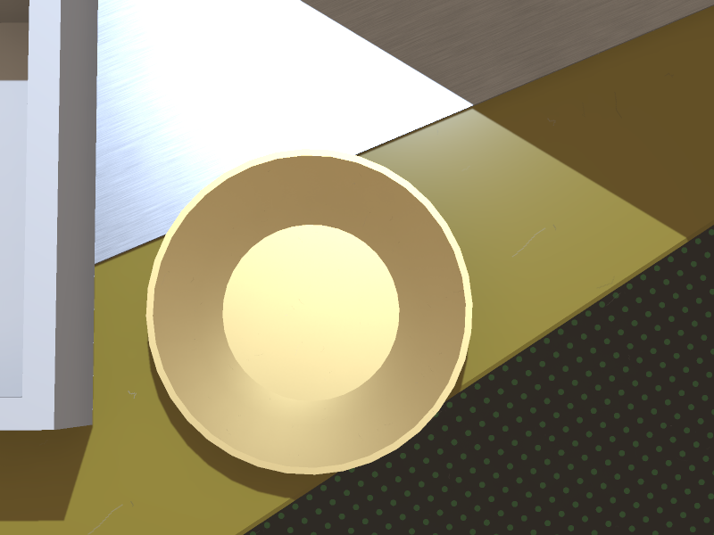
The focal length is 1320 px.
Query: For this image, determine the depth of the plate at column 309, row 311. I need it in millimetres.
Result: 606 mm
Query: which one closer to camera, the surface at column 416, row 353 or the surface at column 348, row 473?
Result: The surface at column 416, row 353
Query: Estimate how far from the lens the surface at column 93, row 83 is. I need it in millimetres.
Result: 609 mm
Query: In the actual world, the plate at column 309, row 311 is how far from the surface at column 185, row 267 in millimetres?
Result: 60 mm
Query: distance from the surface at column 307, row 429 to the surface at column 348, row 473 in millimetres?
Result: 753 mm
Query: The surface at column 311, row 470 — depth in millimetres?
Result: 581 mm
